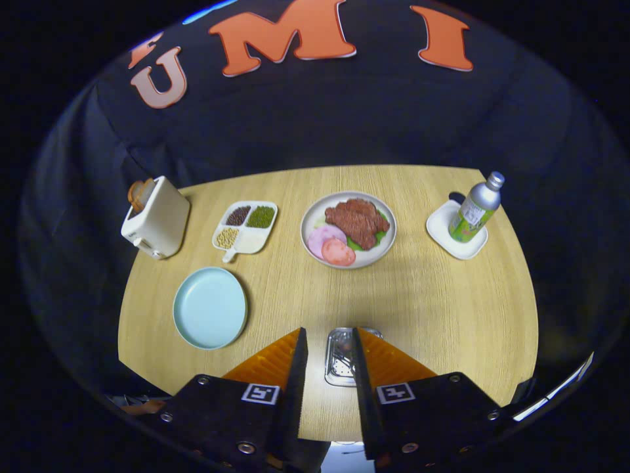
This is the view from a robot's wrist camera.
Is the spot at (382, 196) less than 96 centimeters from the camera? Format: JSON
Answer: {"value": true}
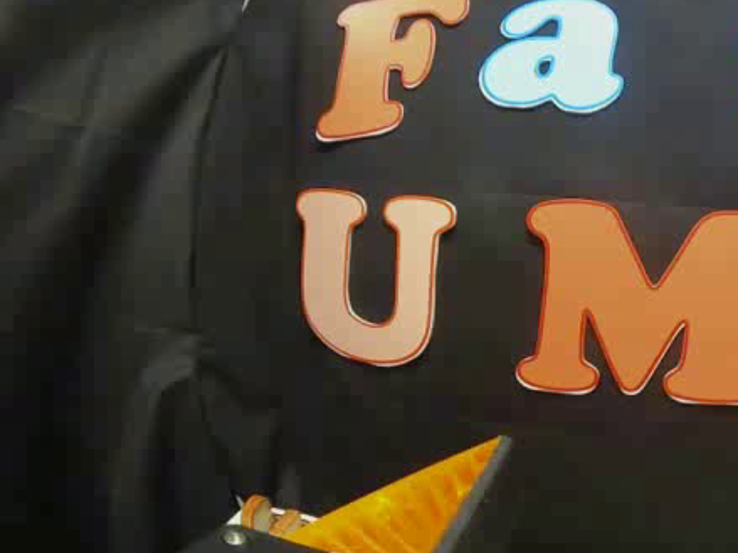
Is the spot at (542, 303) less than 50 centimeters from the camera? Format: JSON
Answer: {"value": false}
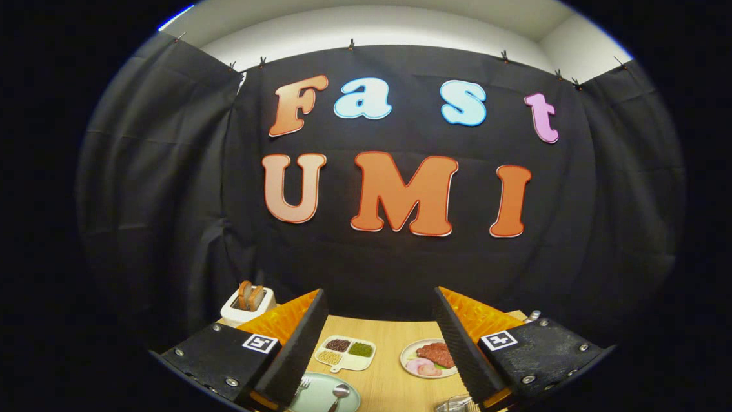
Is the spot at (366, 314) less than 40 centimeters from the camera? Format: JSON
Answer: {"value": false}
